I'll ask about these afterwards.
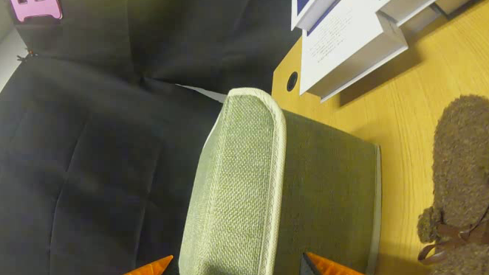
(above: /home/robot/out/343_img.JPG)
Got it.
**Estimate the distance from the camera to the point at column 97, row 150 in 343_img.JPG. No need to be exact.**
approx. 82 centimetres

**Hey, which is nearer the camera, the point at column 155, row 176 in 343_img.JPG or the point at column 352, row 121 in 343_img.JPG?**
the point at column 352, row 121 in 343_img.JPG

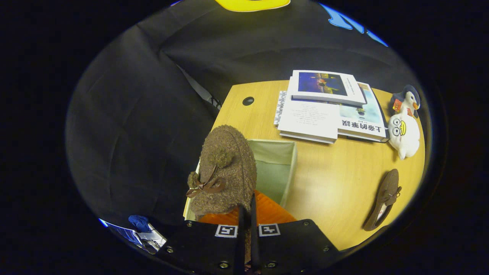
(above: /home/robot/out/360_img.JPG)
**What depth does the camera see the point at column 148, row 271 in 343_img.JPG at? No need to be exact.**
approx. 11 centimetres

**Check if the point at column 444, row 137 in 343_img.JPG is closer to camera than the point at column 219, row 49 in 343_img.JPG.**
yes

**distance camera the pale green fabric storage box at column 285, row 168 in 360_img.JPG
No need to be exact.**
approx. 34 centimetres

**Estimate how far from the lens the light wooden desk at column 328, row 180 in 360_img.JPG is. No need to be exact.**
approx. 28 centimetres

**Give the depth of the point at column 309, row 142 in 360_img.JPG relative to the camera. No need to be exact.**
approx. 35 centimetres

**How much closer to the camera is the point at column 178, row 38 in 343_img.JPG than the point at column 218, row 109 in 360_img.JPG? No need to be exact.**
25 centimetres

